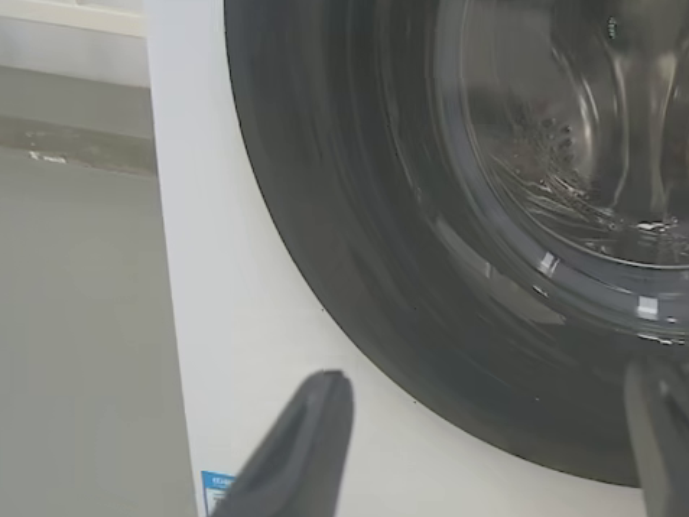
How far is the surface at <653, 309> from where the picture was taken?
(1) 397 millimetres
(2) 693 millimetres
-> (1)
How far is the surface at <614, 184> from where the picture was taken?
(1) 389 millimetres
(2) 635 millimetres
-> (1)
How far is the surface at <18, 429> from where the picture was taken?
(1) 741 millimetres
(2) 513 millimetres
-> (1)
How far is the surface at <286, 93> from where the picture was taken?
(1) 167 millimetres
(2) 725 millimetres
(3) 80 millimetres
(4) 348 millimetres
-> (4)
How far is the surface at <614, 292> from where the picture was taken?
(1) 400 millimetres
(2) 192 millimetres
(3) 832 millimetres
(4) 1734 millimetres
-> (1)
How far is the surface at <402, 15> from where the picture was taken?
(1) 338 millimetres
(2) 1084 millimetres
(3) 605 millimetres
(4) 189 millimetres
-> (1)
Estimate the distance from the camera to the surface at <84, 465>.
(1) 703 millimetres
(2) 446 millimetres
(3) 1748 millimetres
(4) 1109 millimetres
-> (1)
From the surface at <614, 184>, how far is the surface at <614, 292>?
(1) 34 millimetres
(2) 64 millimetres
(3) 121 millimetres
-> (2)
